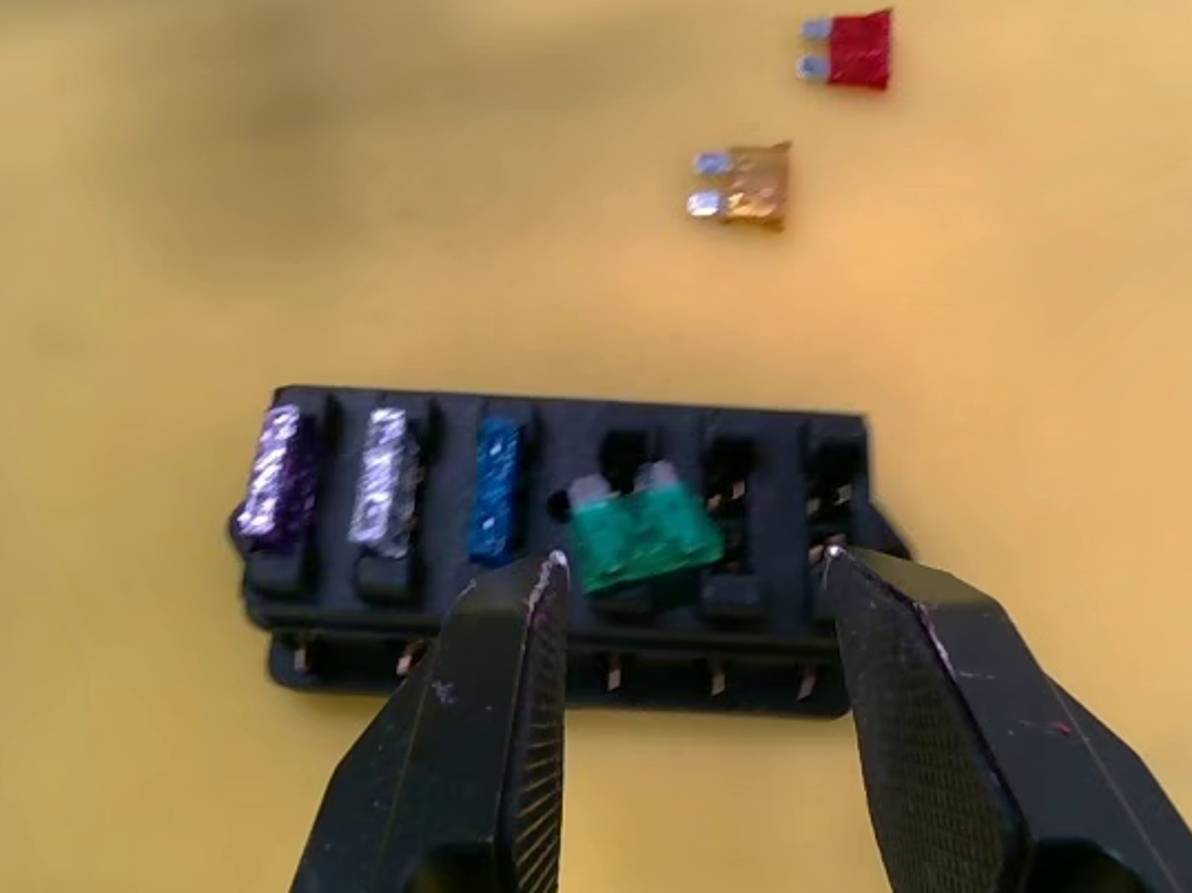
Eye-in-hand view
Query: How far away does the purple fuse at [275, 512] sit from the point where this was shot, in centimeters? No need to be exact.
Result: About 12 cm
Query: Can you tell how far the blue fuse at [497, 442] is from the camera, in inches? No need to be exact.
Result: About 5 in
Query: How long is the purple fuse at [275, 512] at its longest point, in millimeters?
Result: About 20 mm
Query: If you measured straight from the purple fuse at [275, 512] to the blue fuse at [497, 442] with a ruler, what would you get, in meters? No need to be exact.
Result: About 0.03 m
